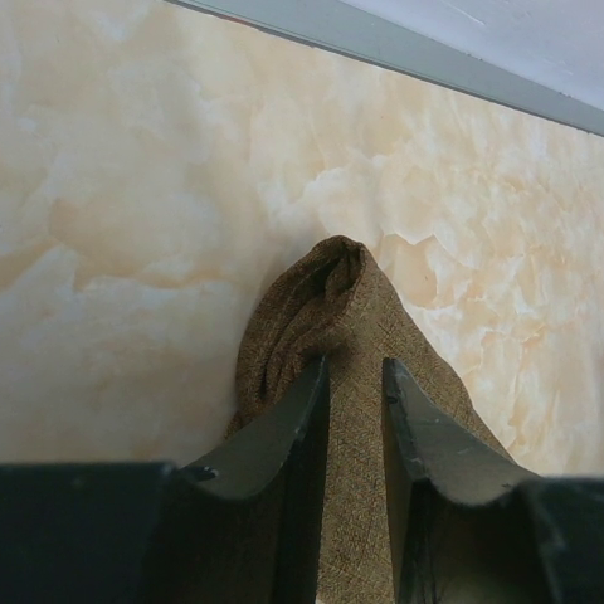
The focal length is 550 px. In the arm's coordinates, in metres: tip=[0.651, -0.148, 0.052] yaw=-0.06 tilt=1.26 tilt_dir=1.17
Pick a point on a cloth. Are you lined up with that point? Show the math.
Cloth: at (329, 311)
Spot straight below the gripper: (348, 373)
Error right in the image ≈ -0.006 m
Error up in the image ≈ 0.017 m
Image right, in the arm's axes = (cos(yaw), sin(yaw)) = (cos(-0.06), sin(-0.06)) = (0.998, -0.060)
Image up, in the arm's axes = (-sin(yaw), cos(yaw)) = (0.060, 0.998)
Move = error right × image right + error up × image up = -0.006 × (0.998, -0.060) + 0.017 × (0.060, 0.998) = (-0.005, 0.017) m
Target = tip + move = (0.651, -0.148) + (-0.005, 0.017) = (0.646, -0.131) m
Length of the move = √((-0.005)² + 0.017²) = 0.018 m
Lined up (within 0.02 m)? 0.018 < 0.02, so yes
